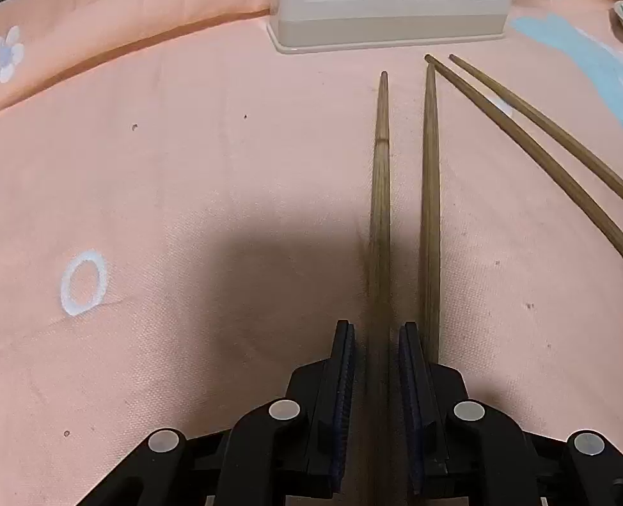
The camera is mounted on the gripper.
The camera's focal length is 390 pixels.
What's the 3D distance the spot at pixel (192, 38) to the spot at pixel (547, 105)?
(A) 0.259 metres
(B) 0.427 metres
Answer: A
Work out which of the spot at pixel (563, 289) and the spot at pixel (592, 393) is closer to the camera.
(A) the spot at pixel (563, 289)
(B) the spot at pixel (592, 393)
Answer: B
Say how far the spot at pixel (258, 447) is from the spot at pixel (175, 128).
(A) 0.784 metres
(B) 0.369 metres
(C) 0.174 metres
(D) 0.082 metres
Answer: C
Give an estimate of the distance between the spot at pixel (563, 289) and the spot at pixel (197, 412).
(A) 0.260 metres
(B) 0.077 metres
(C) 0.142 metres
Answer: C
Which is the more distant of the spot at pixel (192, 38) and the spot at pixel (175, 128)?
(A) the spot at pixel (175, 128)
(B) the spot at pixel (192, 38)
Answer: B
What distance separates the spot at pixel (258, 447) from the camera?
(A) 0.160 metres
(B) 0.069 metres
(C) 0.245 metres
(D) 0.105 metres
Answer: B
Tell me: the spot at pixel (547, 105) or the spot at pixel (197, 412), which is nearer the camera?
(A) the spot at pixel (547, 105)
(B) the spot at pixel (197, 412)
Answer: B
